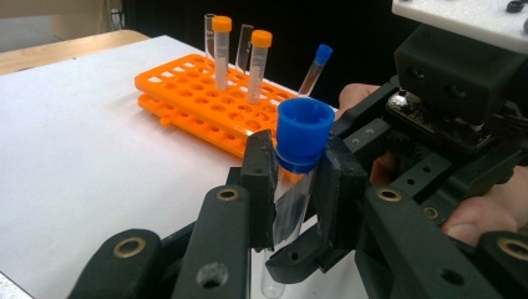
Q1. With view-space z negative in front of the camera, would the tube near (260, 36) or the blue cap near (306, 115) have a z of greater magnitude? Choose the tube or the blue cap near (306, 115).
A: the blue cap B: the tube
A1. B

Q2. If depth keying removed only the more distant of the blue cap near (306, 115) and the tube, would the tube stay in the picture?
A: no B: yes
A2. A

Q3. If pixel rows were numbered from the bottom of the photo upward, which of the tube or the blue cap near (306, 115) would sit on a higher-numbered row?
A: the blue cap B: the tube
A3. B

